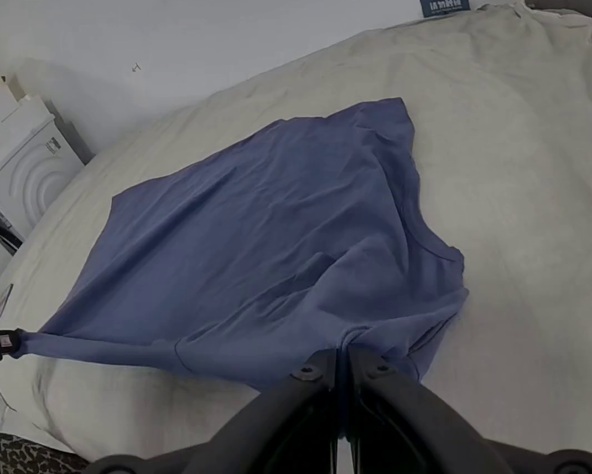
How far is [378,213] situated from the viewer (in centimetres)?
29.3

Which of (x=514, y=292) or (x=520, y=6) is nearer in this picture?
(x=514, y=292)

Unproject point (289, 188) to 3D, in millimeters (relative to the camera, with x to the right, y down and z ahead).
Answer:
(-9, -61, 395)

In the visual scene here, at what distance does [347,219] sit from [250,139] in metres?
0.321

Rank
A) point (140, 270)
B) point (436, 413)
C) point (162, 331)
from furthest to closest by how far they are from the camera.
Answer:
point (140, 270) → point (162, 331) → point (436, 413)

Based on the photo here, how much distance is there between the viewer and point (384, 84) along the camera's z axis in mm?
519

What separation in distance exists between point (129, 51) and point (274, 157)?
1200mm

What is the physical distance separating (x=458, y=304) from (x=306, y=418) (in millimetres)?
188

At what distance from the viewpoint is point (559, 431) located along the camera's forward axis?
127mm

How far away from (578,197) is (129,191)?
32.30 inches

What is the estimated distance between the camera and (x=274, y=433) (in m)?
0.064

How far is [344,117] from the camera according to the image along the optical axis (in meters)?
0.453

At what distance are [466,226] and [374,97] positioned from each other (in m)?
0.333

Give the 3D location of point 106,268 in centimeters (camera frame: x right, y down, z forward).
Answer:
(-30.6, 5.4, 45.3)

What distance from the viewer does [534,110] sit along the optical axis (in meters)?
0.302

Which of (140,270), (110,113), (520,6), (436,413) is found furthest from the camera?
(110,113)

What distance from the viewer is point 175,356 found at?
0.271 meters

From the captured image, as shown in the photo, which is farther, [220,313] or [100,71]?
[100,71]

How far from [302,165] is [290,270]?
17.2 centimetres

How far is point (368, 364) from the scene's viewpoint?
0.301 ft

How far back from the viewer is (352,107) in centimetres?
46.1

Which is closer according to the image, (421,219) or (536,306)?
(536,306)

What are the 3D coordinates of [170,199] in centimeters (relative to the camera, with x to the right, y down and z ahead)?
(-23.0, -6.5, 54.7)
